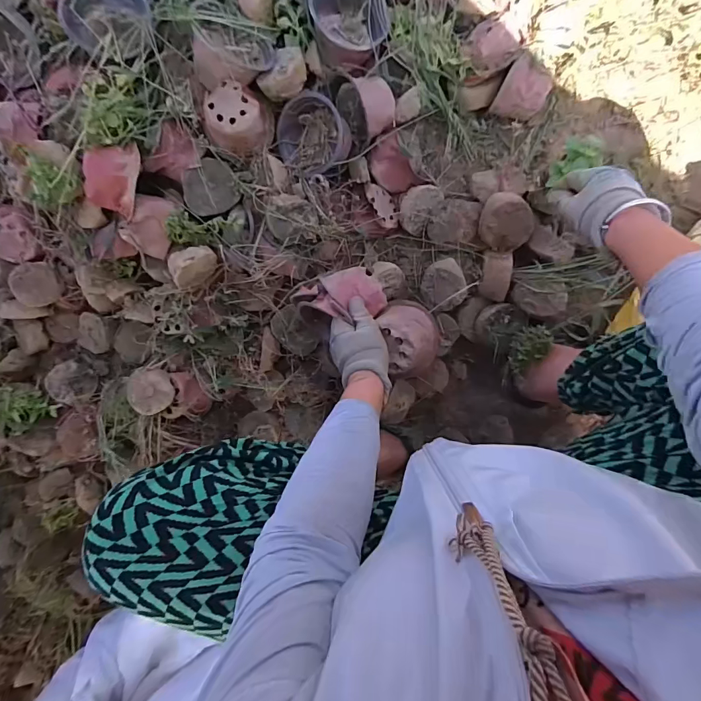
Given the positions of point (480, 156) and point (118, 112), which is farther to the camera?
point (480, 156)

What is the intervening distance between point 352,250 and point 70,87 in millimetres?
435

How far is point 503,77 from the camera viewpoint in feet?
1.84

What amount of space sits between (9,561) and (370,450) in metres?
0.91

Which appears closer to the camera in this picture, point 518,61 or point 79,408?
point 518,61

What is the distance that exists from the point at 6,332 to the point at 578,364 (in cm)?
98.3

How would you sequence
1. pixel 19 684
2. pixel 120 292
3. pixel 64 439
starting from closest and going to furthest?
1. pixel 120 292
2. pixel 64 439
3. pixel 19 684

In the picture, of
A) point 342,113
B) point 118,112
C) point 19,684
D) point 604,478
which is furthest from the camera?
point 19,684

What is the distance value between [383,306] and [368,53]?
0.36 m

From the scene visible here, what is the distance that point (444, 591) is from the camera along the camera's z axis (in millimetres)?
219

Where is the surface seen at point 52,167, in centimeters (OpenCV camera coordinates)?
(-39.7, -24.3, 53.7)

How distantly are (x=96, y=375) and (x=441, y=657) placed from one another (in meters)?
0.81

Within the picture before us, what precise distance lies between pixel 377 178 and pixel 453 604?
0.59 m

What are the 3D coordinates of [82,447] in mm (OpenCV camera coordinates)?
(-478, 173, 721)

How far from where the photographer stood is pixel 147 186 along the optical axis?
23.16 inches

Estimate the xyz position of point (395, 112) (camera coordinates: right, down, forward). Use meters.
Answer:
(0.067, -0.350, 0.593)

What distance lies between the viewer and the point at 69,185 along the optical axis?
55.1 cm

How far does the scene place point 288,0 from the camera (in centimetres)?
56.0

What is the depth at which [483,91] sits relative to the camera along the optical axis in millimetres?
583

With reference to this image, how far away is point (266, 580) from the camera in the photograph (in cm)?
31.1

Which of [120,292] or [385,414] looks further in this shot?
[120,292]

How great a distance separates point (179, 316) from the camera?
611mm

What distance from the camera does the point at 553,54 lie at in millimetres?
606
